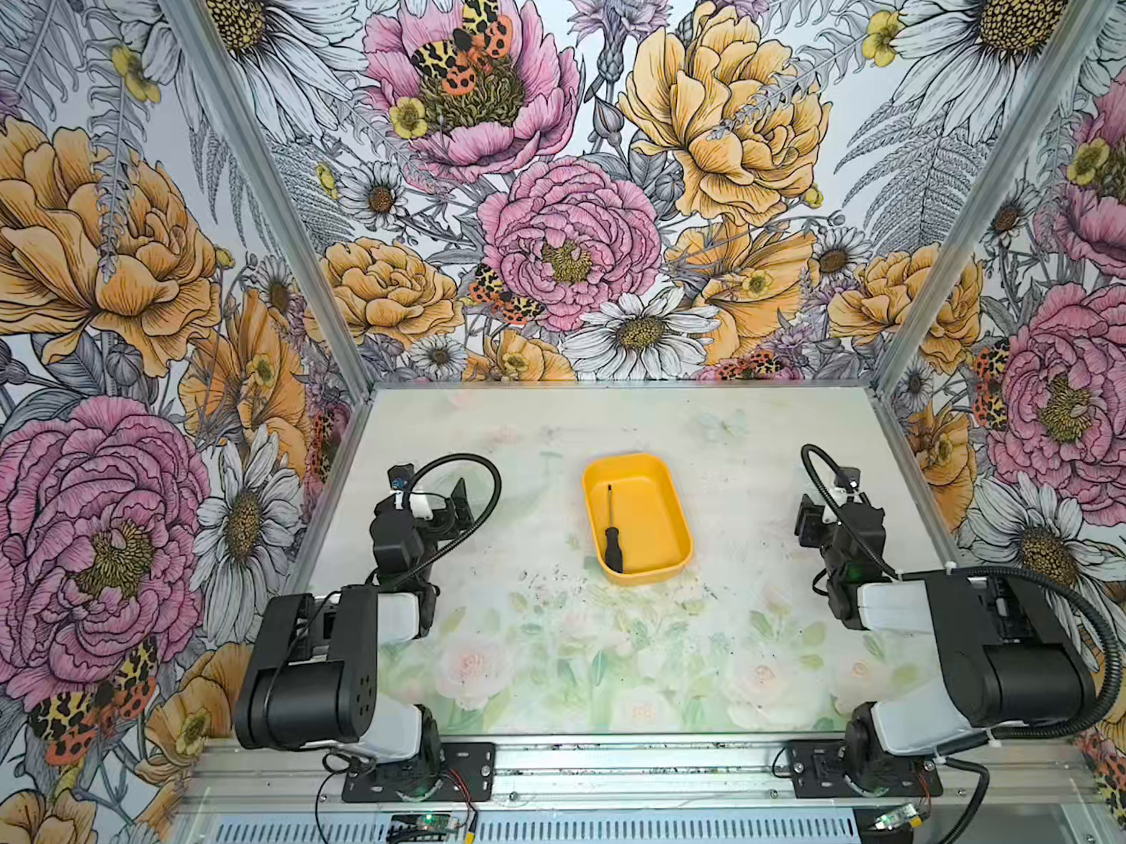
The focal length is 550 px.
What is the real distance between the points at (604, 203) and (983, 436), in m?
0.782
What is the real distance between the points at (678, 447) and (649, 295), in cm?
31.4
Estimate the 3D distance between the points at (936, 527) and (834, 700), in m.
0.442
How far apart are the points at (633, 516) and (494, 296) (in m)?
0.517
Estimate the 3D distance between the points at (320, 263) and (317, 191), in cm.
14.5
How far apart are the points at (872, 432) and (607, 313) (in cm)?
62.2
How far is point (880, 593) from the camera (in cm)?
68.9
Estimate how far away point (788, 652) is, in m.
0.864
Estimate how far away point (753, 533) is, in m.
1.007
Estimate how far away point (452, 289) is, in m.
1.088
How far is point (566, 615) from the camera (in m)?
0.901
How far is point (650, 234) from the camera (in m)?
1.004
